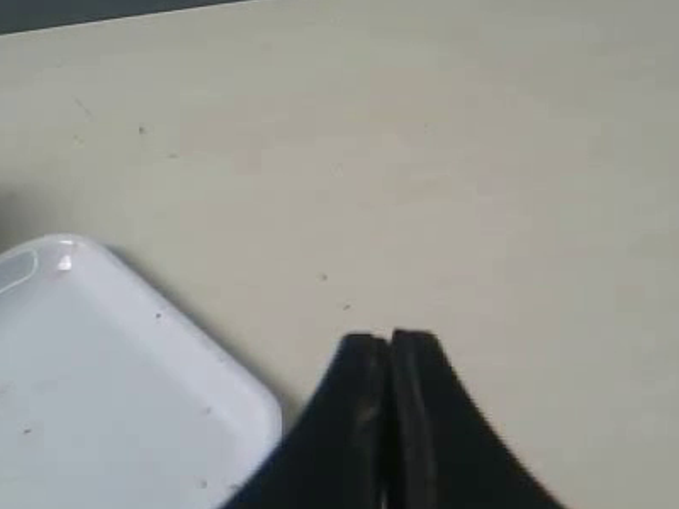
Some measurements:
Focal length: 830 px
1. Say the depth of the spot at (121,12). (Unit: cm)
~77.2 cm
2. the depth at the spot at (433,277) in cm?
~39.2 cm
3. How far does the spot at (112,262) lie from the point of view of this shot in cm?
~41.6 cm
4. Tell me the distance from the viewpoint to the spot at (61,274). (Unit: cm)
~42.2 cm
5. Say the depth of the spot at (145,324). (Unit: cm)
~38.5 cm
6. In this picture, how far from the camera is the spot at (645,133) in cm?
~45.6 cm
